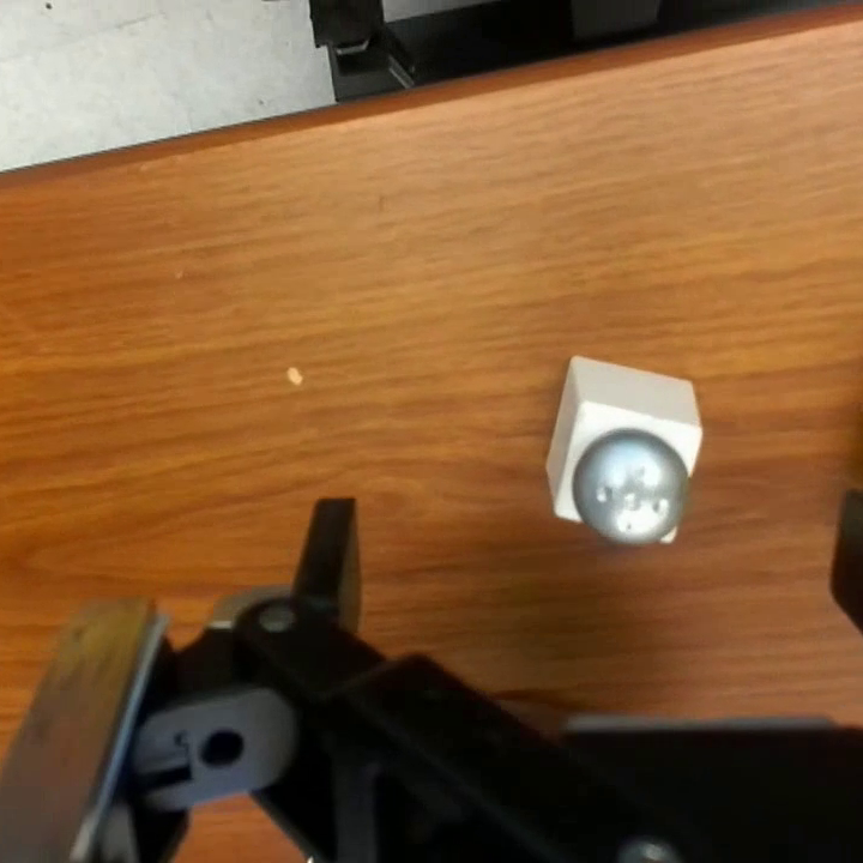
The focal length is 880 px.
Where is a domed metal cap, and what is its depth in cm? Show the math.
Position in the image: (632, 471)
Edges: (631, 429), (631, 543)
Apparent size = 543 − 429 = 114 px
Physical size ≈ 2.6 cm
Distance from the camera = focal length × physical size ÷ apparent size = 880 × 2.6 ÷ 114 = 20.1 cm
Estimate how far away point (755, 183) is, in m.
0.26
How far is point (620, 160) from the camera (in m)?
0.26
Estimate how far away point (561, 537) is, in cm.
28.4
